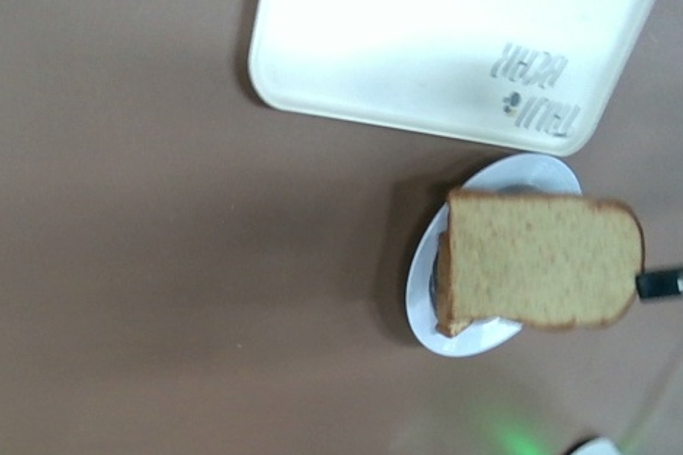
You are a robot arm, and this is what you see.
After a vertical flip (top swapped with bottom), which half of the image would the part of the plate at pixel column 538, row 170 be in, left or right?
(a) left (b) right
b

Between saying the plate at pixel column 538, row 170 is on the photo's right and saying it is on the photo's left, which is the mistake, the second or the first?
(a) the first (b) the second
b

